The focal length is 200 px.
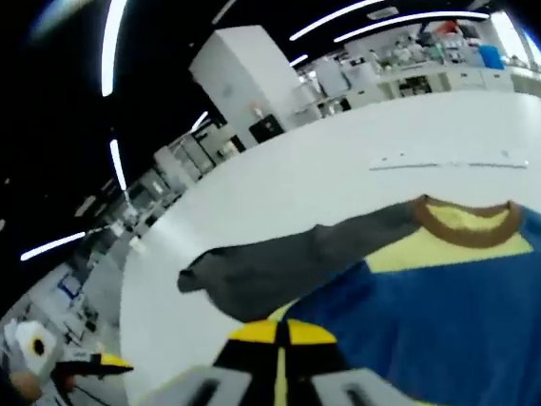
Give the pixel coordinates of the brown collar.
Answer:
[465, 224]

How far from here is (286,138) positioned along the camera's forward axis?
951 millimetres

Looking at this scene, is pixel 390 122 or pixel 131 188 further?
pixel 131 188

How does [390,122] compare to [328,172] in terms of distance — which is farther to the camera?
[390,122]

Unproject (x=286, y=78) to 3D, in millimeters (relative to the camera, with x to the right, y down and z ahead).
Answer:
(235, -2035, 2786)

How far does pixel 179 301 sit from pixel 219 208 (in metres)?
0.339

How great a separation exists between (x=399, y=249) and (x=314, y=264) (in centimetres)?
9.6

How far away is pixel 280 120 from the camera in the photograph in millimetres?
2664

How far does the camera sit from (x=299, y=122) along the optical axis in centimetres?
272.7

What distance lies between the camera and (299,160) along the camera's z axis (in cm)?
55.4

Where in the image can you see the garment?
(441, 324)

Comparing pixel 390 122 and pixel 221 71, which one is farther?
pixel 221 71

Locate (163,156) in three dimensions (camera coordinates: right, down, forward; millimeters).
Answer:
(-2921, -1339, 4813)

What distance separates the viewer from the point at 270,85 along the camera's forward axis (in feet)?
8.579

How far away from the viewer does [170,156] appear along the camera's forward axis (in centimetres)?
490.7

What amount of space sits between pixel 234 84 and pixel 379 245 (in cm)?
322.9

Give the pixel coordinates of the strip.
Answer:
[446, 163]

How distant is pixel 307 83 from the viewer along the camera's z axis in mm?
2198

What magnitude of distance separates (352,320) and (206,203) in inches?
28.32

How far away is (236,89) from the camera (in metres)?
2.738
